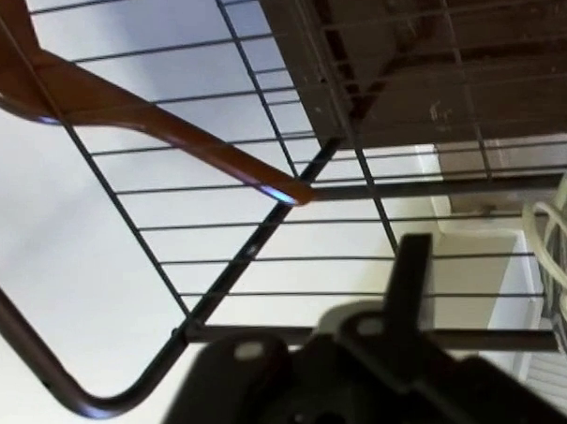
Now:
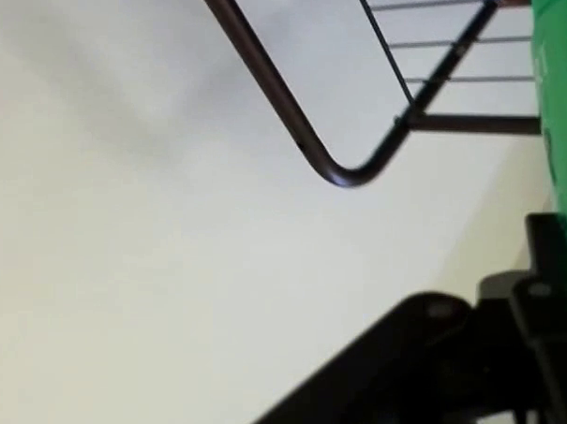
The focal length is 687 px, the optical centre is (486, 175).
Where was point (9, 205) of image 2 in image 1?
out of view
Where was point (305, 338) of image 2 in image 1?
out of view
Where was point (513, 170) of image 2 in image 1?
hidden
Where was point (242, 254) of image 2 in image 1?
out of view
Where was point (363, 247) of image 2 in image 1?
out of view
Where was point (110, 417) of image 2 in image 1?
out of view
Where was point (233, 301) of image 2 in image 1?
out of view
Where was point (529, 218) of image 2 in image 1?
moved
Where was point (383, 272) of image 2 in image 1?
out of view
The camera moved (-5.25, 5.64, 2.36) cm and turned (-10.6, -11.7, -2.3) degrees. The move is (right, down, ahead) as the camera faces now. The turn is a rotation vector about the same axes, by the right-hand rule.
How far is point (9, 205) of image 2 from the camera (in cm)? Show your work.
Match in image 1: out of view, so can't triangulate
Depth by eye ≈ 59.3 cm
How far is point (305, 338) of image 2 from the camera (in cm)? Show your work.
Match in image 1: out of view, so can't triangulate
Depth by eye ≈ 92.9 cm
